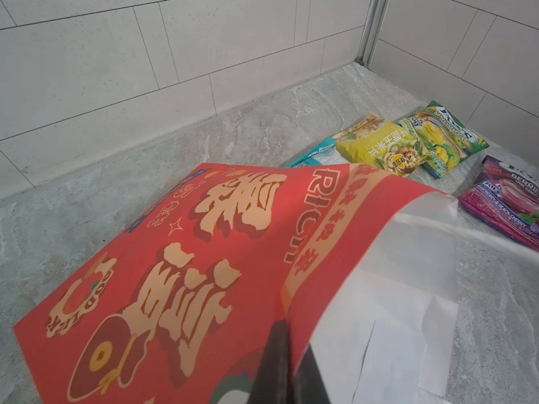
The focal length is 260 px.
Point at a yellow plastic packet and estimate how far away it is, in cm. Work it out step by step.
Position in the image: (376, 143)
Edges: (345, 130), (421, 164)
Size in pixels = √((421 − 345)² + (164 − 130)²) = 83 px
Real size ≈ 14.6 cm
Distance = focal length × real size ÷ size in pixels = 260 × 14.6 ÷ 83 = 45.7 cm
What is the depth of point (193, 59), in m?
0.472
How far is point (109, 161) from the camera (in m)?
0.435
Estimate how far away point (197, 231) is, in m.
0.167
